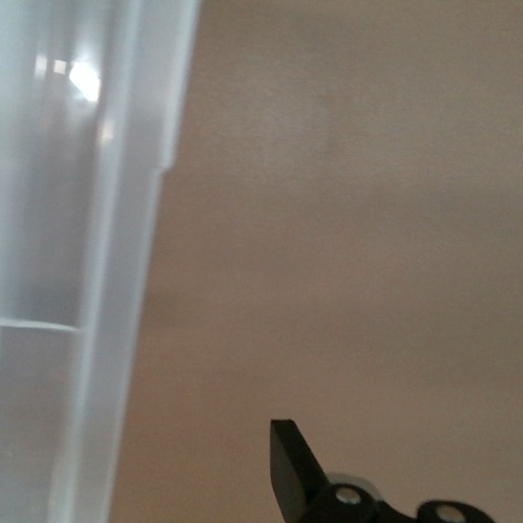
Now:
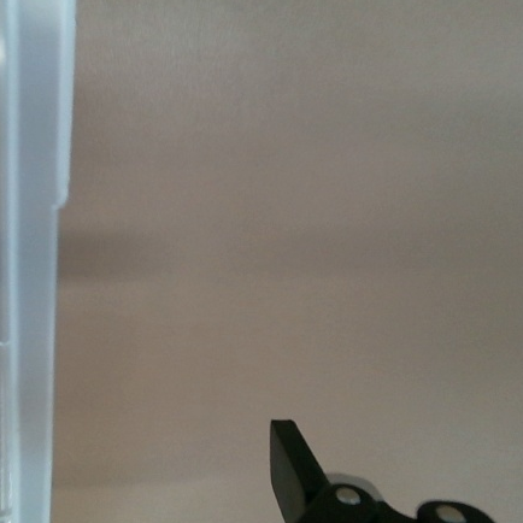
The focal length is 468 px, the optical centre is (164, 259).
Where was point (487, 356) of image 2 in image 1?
out of view
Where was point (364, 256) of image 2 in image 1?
out of view
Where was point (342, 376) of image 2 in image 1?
out of view
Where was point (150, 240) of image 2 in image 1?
[485, 309]
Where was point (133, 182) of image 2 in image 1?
[483, 252]
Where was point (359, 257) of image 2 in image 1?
out of view
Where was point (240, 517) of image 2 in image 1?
out of view
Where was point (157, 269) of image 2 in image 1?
[486, 338]
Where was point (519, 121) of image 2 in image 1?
out of view
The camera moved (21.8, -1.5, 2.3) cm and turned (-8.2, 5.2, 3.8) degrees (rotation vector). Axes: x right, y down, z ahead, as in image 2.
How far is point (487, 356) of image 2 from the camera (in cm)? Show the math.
In image 1: out of view, so can't triangulate
Estimated depth ≈ 44.9 cm
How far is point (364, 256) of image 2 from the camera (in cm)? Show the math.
In image 1: out of view, so can't triangulate
Estimated depth ≈ 38.1 cm
